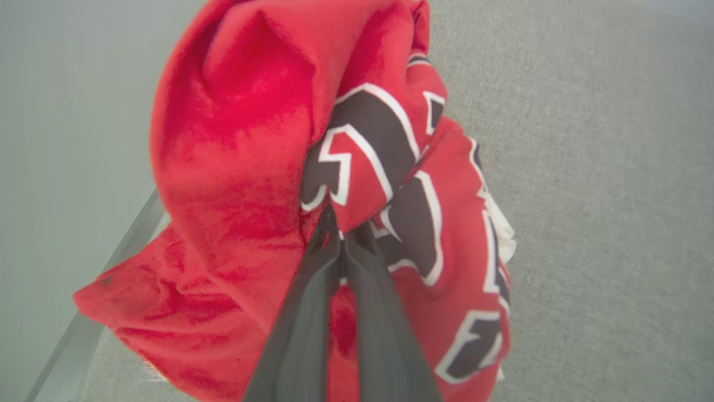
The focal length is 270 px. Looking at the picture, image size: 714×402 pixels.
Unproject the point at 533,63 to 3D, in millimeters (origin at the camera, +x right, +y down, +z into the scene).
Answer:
(129, -93, 194)

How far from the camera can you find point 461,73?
0.644 ft

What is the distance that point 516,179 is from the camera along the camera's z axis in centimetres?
16.7

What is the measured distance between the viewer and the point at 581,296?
144mm

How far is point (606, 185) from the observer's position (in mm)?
160

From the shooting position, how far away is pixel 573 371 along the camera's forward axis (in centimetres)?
13.5

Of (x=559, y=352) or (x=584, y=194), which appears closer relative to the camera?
(x=559, y=352)

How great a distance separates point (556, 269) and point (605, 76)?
0.479ft

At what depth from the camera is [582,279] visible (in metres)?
0.146

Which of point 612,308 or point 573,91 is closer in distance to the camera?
point 612,308

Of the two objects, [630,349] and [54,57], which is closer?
[630,349]

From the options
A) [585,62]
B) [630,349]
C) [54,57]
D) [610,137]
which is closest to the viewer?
[630,349]

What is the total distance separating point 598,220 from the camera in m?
0.154

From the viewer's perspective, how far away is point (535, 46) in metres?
0.200

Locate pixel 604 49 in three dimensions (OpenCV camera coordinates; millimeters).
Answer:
(186, -106, 194)

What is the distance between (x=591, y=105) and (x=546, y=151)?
51 mm

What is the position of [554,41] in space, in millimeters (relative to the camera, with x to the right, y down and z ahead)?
(150, -114, 200)

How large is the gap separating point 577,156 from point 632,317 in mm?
95

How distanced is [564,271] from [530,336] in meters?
0.040

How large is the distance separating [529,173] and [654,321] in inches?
3.99

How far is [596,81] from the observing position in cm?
18.4

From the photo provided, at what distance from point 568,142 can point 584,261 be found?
0.074m

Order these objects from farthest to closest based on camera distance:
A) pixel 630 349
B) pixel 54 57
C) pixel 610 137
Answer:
pixel 54 57 > pixel 610 137 > pixel 630 349
